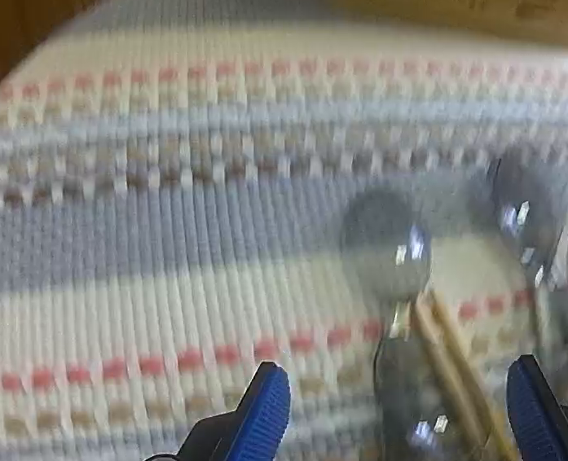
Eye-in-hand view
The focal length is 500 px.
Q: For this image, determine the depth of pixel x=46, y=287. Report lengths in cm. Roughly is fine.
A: 16 cm
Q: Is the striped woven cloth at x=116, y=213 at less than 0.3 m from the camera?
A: yes
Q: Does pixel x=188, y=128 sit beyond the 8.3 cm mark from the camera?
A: yes
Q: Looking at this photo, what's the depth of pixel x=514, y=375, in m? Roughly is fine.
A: 0.10 m
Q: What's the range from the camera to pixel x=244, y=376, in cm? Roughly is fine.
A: 16 cm
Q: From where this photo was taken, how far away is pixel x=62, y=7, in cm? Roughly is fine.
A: 38 cm
